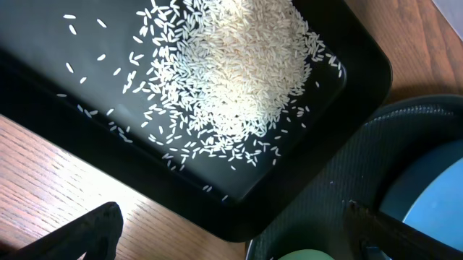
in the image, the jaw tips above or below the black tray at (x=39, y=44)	below
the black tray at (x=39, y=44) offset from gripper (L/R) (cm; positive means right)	-13.1
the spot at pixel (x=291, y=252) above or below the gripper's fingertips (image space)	below
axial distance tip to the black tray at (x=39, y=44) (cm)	9.6
